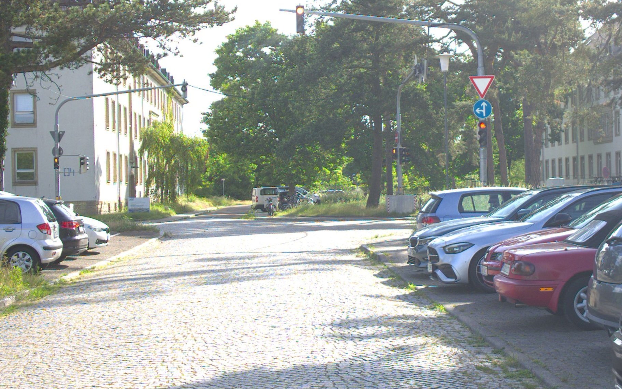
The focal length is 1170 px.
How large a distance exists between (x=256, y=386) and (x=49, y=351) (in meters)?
2.97

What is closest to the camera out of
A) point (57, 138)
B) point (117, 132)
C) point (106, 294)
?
point (106, 294)

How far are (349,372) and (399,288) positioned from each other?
8516 mm

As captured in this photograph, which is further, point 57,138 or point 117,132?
point 117,132

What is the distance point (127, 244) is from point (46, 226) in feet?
40.9

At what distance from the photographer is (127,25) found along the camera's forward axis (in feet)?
128

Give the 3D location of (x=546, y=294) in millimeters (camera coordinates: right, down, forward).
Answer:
(2434, 1024, 12099)

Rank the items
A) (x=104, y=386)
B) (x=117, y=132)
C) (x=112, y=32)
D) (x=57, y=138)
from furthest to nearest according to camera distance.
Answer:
1. (x=117, y=132)
2. (x=57, y=138)
3. (x=112, y=32)
4. (x=104, y=386)

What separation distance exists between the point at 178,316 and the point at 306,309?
1734 mm

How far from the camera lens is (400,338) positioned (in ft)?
39.5

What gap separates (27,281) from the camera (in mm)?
18203

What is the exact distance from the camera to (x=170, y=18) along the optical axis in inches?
1654

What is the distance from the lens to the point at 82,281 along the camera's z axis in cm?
2112

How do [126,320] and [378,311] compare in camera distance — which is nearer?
[126,320]

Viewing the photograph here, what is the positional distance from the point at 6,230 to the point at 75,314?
6.96m

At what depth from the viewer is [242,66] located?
7830 cm

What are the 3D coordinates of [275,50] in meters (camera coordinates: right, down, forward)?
(-2.38, -9.63, 78.86)

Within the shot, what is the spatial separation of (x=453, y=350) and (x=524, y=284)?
5.03ft

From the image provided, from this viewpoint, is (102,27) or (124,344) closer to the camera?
(124,344)

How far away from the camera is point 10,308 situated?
52.8ft

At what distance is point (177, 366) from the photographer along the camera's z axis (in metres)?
9.98

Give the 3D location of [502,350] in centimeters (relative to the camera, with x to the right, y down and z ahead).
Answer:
(188, 153, 1147)

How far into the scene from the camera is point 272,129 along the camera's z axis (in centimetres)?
7685
